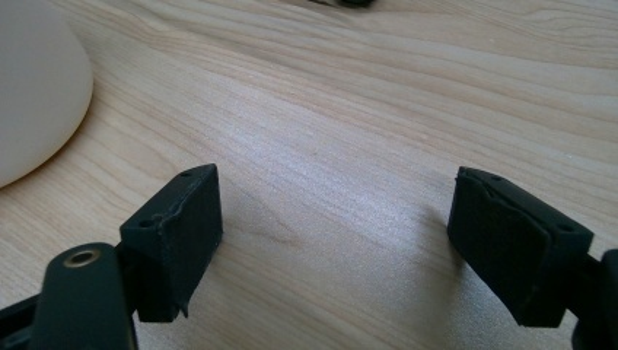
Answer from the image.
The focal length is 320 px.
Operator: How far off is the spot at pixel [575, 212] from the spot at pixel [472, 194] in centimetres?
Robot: 5.6 cm
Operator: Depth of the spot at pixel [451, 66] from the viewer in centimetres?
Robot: 13.8 cm
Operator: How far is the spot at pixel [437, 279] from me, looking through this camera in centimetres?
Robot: 9.7 cm
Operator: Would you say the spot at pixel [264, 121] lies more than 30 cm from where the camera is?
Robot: No
